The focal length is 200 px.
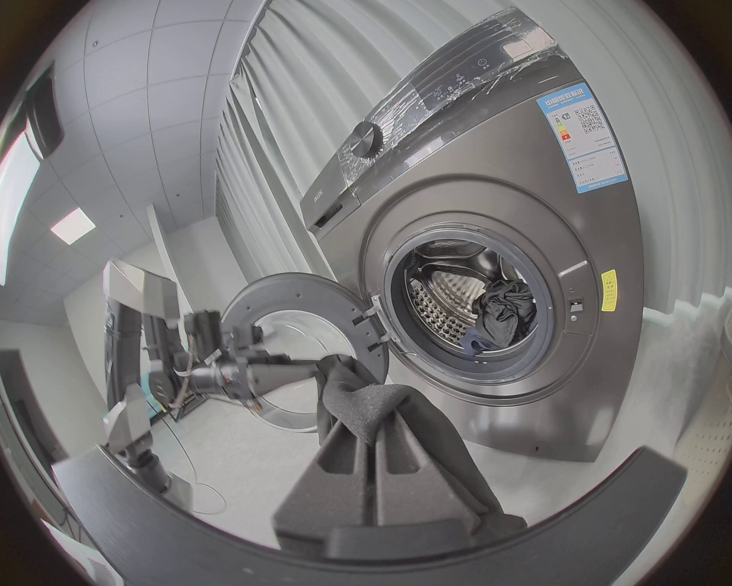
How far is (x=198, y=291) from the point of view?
3.058 meters

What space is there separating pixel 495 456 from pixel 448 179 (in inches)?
26.95

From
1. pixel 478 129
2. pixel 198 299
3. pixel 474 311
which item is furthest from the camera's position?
pixel 198 299

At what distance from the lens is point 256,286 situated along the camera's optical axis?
0.425 meters

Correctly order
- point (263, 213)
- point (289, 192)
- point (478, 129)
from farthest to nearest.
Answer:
point (263, 213)
point (289, 192)
point (478, 129)

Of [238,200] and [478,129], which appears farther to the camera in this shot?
[238,200]

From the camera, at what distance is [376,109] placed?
24.2cm

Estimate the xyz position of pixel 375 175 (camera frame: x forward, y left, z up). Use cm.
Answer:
(29.9, -1.4, 19.3)

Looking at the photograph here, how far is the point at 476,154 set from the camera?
19.2 cm

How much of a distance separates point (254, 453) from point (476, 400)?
3.718 feet

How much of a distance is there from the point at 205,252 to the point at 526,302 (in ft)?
15.426

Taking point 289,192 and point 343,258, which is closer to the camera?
point 343,258

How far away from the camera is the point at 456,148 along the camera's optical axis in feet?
0.663

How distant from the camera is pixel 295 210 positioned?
1411 millimetres

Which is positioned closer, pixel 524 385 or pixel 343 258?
pixel 524 385

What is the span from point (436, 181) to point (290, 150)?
1395 millimetres

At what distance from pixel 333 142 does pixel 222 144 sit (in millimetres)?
1988

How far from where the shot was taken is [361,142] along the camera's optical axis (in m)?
0.268

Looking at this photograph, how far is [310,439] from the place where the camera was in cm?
79.3

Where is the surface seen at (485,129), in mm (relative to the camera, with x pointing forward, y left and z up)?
(168, -137, 189)

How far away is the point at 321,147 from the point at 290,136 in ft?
1.115

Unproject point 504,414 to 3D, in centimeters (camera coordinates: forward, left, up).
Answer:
(34.0, -30.4, -27.2)

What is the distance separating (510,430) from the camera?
0.346 metres
